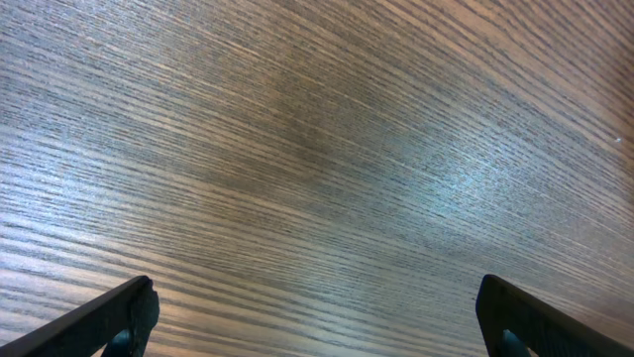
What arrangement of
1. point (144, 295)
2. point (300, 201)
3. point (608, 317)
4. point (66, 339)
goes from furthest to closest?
point (608, 317) > point (300, 201) > point (144, 295) > point (66, 339)

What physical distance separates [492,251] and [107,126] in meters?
0.179

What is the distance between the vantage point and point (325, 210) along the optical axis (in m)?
0.135

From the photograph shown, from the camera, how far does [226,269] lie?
13.6cm

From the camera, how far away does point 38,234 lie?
11.4cm

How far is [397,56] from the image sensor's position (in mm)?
117

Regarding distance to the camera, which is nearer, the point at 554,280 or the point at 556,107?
the point at 556,107

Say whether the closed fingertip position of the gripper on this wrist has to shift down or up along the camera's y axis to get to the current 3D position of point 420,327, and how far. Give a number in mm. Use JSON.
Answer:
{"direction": "down", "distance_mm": 48}

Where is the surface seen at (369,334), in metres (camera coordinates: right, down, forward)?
(0.027, 0.082, 0.169)

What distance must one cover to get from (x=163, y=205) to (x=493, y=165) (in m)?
0.140

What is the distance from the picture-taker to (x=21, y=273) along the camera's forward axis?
0.387ft

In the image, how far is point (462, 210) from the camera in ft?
0.494

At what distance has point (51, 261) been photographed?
4.68 inches

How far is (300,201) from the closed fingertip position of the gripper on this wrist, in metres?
0.044

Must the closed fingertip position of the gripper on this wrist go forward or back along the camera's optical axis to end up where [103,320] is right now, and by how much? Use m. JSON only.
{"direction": "back", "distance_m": 0.022}

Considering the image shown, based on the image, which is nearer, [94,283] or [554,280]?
[94,283]

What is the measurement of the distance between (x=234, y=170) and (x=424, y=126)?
77 mm

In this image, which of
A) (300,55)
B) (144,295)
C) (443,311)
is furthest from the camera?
(443,311)

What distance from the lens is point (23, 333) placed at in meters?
0.128

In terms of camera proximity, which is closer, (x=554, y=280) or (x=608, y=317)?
(x=554, y=280)

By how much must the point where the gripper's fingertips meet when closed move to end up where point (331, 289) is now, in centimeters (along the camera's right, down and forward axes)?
(0.7, 1.8, 5.6)

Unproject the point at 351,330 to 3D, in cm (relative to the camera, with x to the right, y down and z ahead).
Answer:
(1.7, 7.8, 16.5)

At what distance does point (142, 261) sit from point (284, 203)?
6.1 centimetres

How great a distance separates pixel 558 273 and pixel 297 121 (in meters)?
0.175

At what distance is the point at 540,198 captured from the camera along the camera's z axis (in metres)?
0.158

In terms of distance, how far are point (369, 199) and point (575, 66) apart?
0.339 feet

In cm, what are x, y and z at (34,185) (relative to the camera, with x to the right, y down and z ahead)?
(-9.6, 0.2, 10.8)
